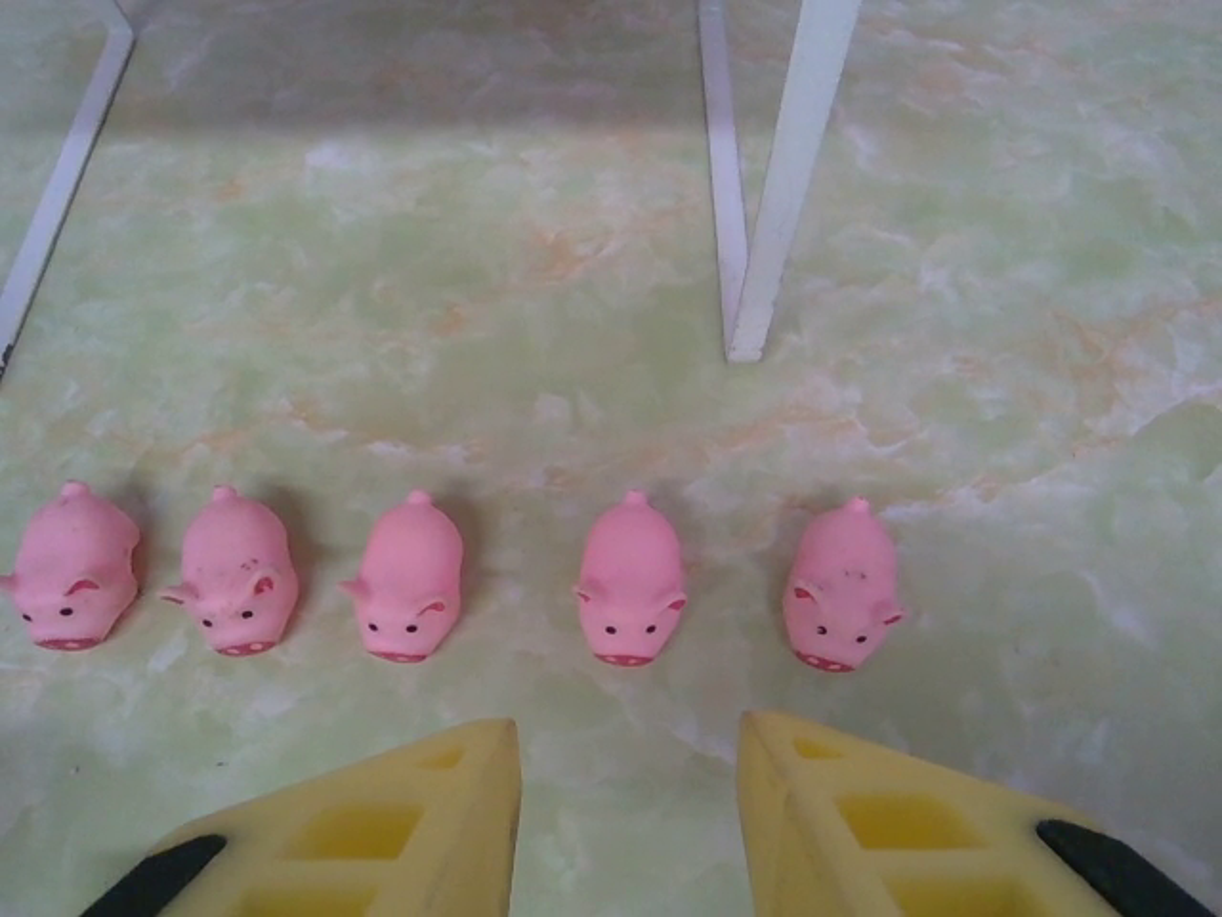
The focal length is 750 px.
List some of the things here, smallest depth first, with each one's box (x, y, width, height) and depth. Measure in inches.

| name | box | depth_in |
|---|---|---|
| pink toy pig | [783, 497, 122, 175] | 8.3 |
| pink toy pig | [575, 491, 112, 176] | 8.3 |
| pink toy pig | [340, 491, 124, 172] | 8.4 |
| pink toy pig | [0, 481, 139, 170] | 8.4 |
| pink toy pig | [160, 485, 138, 172] | 8.4 |
| white metal frame | [699, 0, 162, 363] | 8.7 |
| white metal frame | [0, 0, 136, 380] | 11.8 |

